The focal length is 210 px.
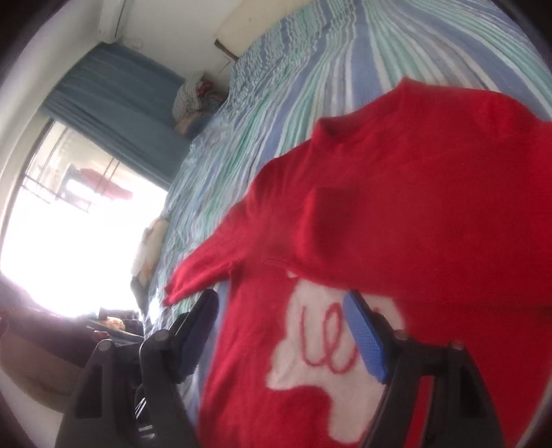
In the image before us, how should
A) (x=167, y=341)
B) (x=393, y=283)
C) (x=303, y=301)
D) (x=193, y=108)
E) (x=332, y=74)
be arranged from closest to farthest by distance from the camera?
(x=167, y=341) → (x=393, y=283) → (x=303, y=301) → (x=332, y=74) → (x=193, y=108)

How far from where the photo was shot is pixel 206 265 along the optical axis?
0.336 metres

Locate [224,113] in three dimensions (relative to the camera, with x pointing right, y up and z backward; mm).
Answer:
(-291, 675, -995)

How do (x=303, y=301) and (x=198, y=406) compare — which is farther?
(x=198, y=406)

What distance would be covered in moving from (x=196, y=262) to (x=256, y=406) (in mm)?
274

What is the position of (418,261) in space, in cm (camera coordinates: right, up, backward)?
(9.2, -1.6, -11.5)

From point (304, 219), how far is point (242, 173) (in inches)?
9.42

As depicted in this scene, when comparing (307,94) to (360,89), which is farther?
(307,94)

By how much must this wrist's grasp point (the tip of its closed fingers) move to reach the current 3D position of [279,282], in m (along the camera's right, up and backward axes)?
(0.000, -0.009, -0.076)

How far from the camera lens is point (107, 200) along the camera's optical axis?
2115 mm

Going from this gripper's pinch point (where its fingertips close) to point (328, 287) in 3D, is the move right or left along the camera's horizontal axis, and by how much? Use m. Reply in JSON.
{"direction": "right", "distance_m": 0.039}

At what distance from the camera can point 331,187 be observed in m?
0.199

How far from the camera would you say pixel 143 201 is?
2.438 metres

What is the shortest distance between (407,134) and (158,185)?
6.863 feet

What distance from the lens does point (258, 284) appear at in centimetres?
22.6

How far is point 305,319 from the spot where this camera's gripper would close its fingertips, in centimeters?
5.2

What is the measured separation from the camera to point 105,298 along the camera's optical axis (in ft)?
6.874

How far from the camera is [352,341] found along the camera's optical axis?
127 mm

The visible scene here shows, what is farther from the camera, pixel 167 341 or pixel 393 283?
pixel 393 283

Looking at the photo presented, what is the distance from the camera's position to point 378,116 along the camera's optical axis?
0.180m

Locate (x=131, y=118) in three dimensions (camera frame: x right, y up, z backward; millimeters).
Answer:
(-1368, 1113, -1402)

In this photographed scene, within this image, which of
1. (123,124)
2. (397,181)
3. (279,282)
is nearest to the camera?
(397,181)

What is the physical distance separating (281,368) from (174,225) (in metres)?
0.657

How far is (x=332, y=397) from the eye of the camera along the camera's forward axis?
0.115 metres

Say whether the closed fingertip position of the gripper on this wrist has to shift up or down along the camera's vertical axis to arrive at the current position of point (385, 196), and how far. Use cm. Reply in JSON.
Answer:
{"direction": "up", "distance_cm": 6.8}

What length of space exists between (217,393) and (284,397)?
11.2 centimetres

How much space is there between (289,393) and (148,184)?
2.405 metres
